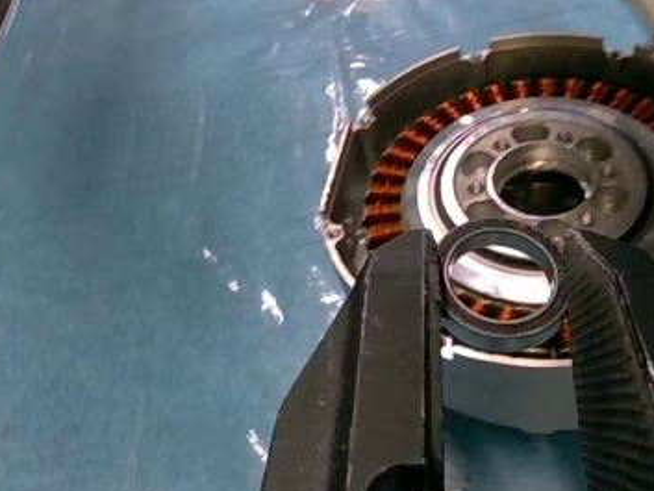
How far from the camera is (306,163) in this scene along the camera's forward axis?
220 millimetres

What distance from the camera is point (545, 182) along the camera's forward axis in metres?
0.16

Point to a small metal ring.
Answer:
(504,288)

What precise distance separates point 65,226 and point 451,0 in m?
0.15

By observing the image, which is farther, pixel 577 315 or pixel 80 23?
pixel 80 23

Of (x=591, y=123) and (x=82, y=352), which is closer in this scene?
(x=591, y=123)

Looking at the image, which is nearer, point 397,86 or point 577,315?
point 577,315

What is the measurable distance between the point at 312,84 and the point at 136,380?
0.11 m

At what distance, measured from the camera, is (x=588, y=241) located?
8.7cm

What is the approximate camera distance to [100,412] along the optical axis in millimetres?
181

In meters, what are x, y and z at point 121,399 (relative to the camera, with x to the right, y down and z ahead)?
(-0.047, 0.035, 0.182)

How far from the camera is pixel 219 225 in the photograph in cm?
21.1

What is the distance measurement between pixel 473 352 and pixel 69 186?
0.17 metres

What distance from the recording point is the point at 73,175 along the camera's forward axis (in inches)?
9.40

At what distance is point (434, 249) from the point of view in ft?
0.29

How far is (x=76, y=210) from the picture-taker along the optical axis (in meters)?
0.23

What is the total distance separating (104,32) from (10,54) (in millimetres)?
37

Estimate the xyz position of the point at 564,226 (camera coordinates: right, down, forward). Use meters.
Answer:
(0.047, -0.004, 0.141)
